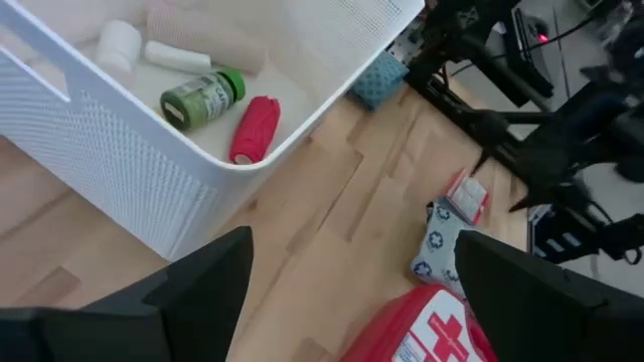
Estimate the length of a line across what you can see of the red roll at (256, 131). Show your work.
Physical span ≈ 4.6 cm
Endpoints: (238, 125), (273, 137)
Span in the image = √((273 − 238)² + (137 − 125)²) = 37 px
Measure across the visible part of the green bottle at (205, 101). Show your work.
Physical span ≈ 5.2 cm
Endpoints: (196, 79), (213, 120)
Span in the image = √((213 − 196)² + (120 − 79)²) = 44 px
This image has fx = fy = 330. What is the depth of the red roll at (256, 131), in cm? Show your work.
Depth = focal length × physical span / span in the image = 330 × 4.6 / 37 = 41.0 cm
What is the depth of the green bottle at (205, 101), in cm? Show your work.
Depth = focal length × physical span / span in the image = 330 × 5.2 / 44 = 39.0 cm
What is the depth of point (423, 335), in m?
0.312
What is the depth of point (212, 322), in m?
0.077
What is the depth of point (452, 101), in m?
0.756
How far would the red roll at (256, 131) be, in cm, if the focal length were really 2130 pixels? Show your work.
Depth = focal length × physical span / span in the image = 2130 × 4.6 / 37 = 264.8 cm
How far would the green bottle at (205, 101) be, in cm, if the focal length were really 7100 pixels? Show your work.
Depth = focal length × physical span / span in the image = 7100 × 5.2 / 44 = 839.1 cm
